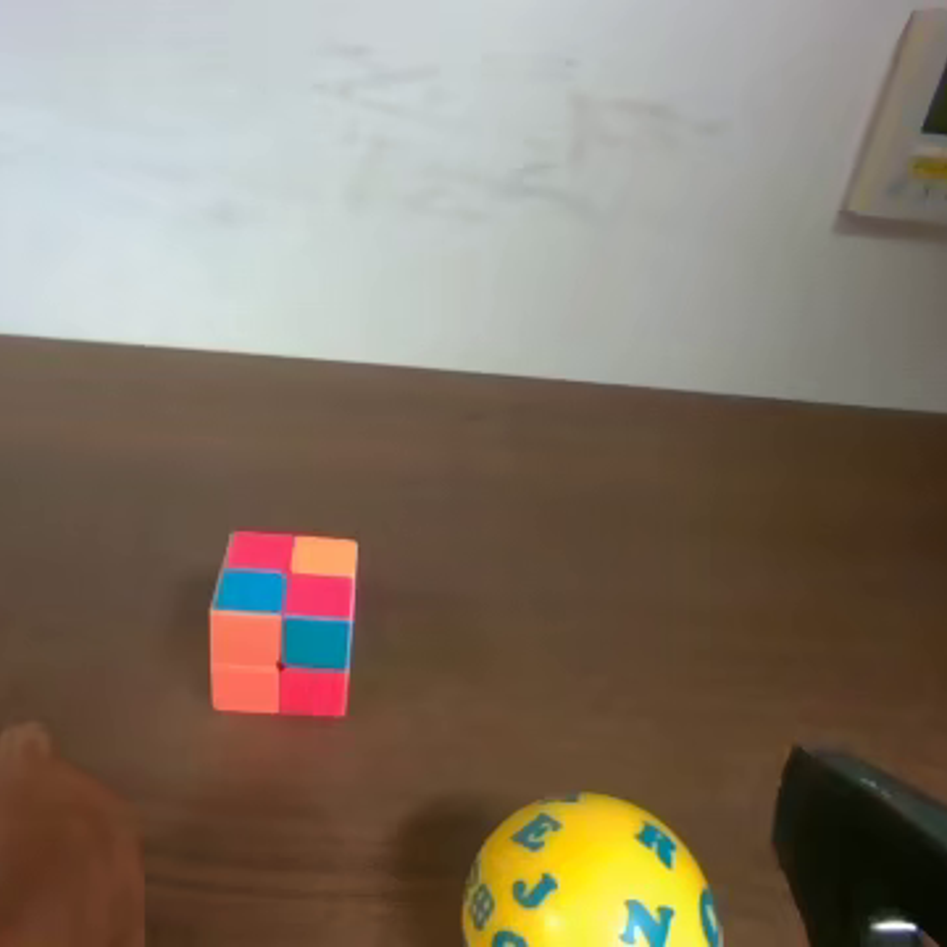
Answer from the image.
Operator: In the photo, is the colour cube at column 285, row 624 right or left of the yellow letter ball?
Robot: Left.
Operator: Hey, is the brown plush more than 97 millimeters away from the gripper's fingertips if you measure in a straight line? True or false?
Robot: True.
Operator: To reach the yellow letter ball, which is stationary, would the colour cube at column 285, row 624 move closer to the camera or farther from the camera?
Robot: Closer.
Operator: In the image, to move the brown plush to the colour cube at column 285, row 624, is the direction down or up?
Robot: Up.
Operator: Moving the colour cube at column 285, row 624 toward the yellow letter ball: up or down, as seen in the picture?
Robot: Down.
